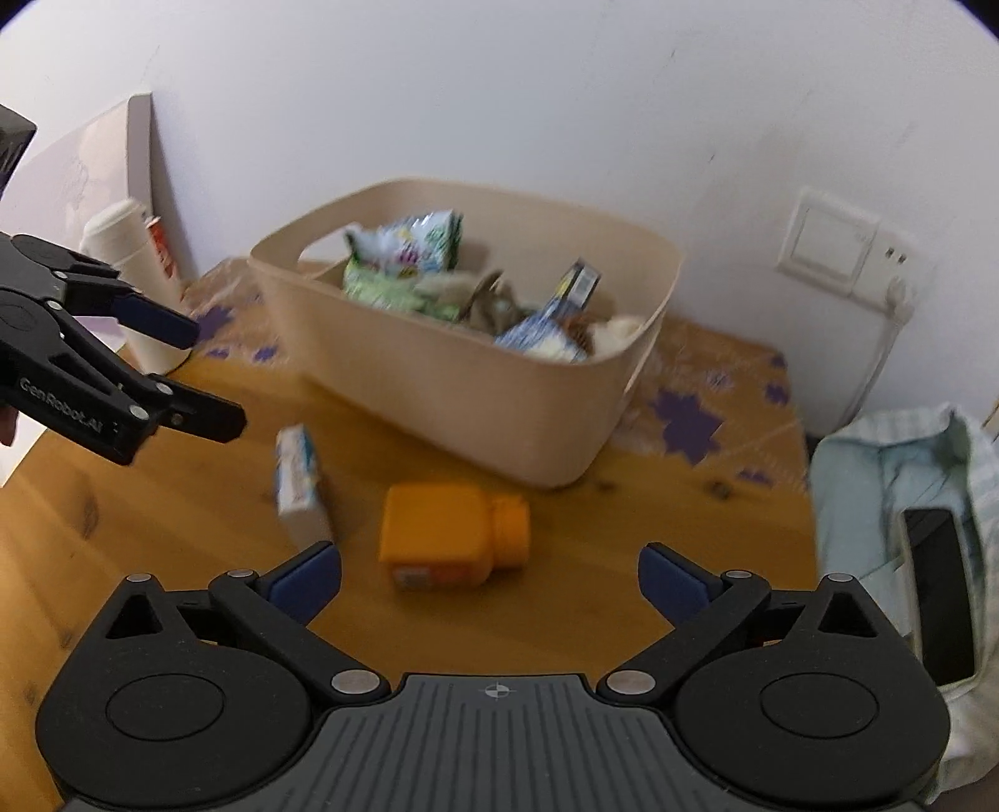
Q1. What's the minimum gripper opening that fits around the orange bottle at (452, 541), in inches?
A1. 3.1

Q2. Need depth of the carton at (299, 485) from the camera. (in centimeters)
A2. 23.9

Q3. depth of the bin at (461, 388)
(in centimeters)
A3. 24.5

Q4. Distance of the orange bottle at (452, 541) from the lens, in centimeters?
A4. 22.7

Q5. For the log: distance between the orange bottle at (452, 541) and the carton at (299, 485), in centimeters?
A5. 9.2

